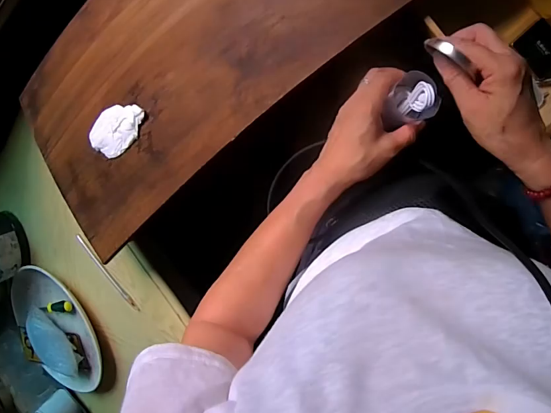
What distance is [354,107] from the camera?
0.38m

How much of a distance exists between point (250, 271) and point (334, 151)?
5.53 inches

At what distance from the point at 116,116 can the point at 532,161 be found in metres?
0.53

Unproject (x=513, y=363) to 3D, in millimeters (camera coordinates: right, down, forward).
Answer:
(119, 87, 177)

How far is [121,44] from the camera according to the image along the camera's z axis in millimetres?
540

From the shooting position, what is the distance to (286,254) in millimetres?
386

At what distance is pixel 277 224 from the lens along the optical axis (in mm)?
392

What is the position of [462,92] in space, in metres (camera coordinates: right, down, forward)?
(0.139, -0.087, 0.275)

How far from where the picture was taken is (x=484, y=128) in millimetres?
267

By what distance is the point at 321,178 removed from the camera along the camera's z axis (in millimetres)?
382

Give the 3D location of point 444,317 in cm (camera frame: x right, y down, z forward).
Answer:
(9.0, 6.3, 20.6)

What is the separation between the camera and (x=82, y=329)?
0.82m

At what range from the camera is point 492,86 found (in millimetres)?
259

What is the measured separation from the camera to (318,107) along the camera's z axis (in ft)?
2.13

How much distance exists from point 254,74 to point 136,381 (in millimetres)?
366

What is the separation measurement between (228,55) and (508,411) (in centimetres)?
47.6
